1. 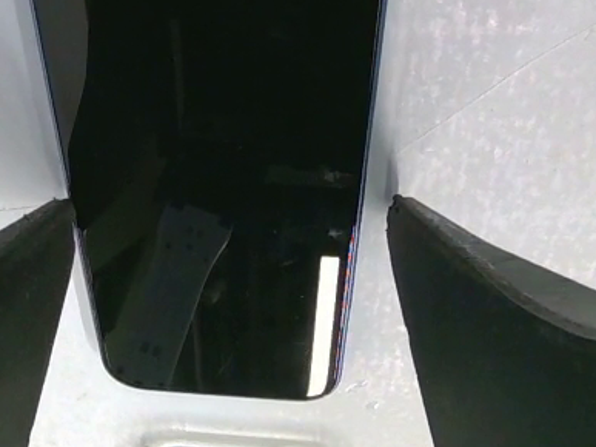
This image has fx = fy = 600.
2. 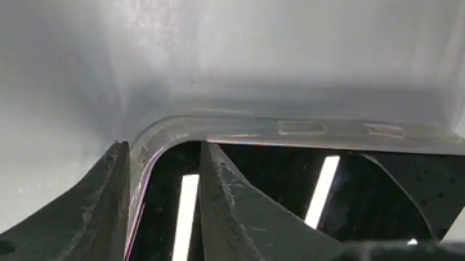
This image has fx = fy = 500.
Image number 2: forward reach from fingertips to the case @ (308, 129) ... 1.5 cm.
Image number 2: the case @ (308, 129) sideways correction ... 5.0 cm to the right.
